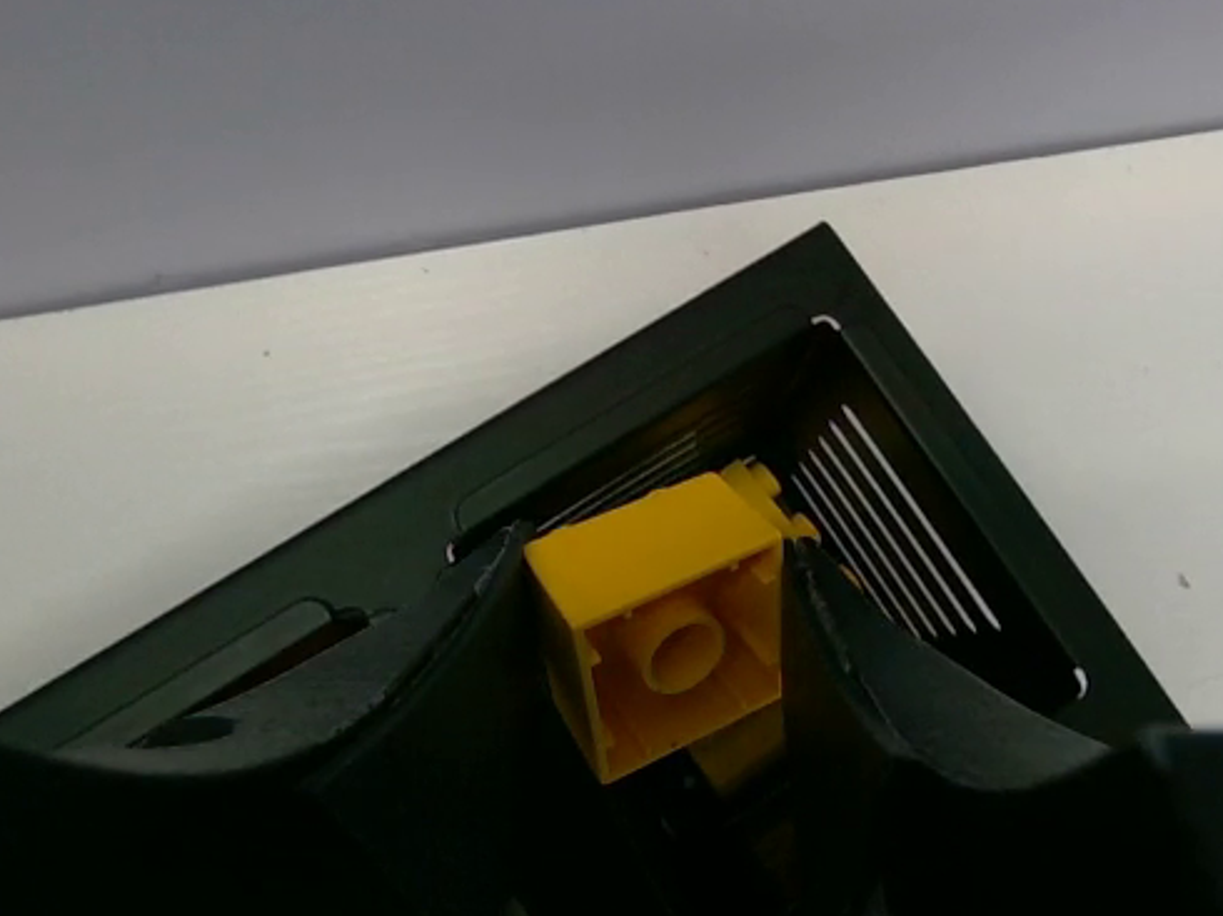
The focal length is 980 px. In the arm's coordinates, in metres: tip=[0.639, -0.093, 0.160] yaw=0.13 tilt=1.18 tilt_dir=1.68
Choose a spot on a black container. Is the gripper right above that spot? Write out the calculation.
Black container: at (602, 393)
Going straight down, the gripper lands at: (659, 551)
Offset right in the picture ≈ -0.010 m
Offset up in the picture ≈ 0.029 m
Picture right, in the arm's axes = (cos(yaw), sin(yaw)) = (cos(0.13), sin(0.13)) = (0.992, 0.130)
Picture up, in the arm's axes = (-sin(yaw), cos(yaw)) = (-0.130, 0.992)
Move = offset right · picture right + offset up · picture up = -0.010 · (0.992, 0.130) + 0.029 · (-0.130, 0.992) = (-0.014, 0.027) m
New position = tip + move = (0.639, -0.093) + (-0.014, 0.027) = (0.625, -0.066) m
Length of the move = √((-0.014)² + 0.027²) = 0.030 m
Lined up (within 0.02 m)? 0.030 ≥ 0.02, so no
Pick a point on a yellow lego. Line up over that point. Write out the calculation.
Yellow lego: at (652, 650)
Going straight down, the gripper lands at: (659, 551)
Offset right in the picture ≈ -0.001 m
Offset up in the picture ≈ -0.016 m
Picture right, in the arm's axes = (cos(yaw), sin(yaw)) = (cos(0.13), sin(0.13)) = (0.992, 0.130)
Picture up, in the arm's axes = (-sin(yaw), cos(yaw)) = (-0.130, 0.992)
Move = offset right · picture right + offset up · picture up = -0.001 · (0.992, 0.130) + (-0.016) · (-0.130, 0.992) = (0.001, -0.016) m
New position = tip + move = (0.639, -0.093) + (0.001, -0.016) = (0.640, -0.109) m
Length of the move = √(0.001² + (-0.016)²) = 0.016 m
Lined up to begin with (within 0.02 m)? 0.016 < 0.02, so yes
